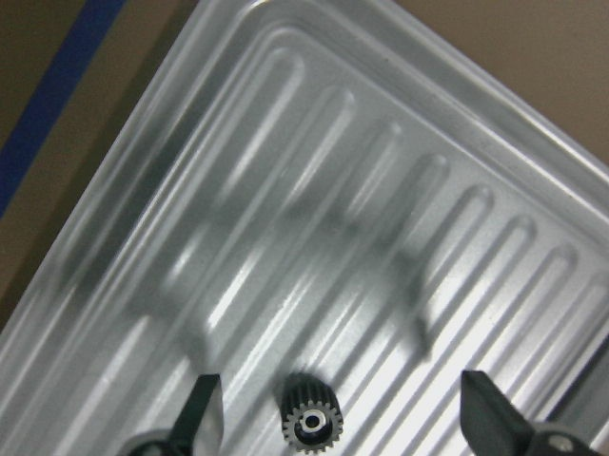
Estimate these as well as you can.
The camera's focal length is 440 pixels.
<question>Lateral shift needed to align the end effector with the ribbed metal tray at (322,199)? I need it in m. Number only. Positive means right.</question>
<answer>-0.006</answer>
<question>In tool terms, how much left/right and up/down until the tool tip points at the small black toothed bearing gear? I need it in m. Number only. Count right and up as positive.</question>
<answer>(-0.010, -0.008)</answer>
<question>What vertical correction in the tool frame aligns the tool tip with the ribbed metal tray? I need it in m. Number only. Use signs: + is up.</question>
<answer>0.068</answer>
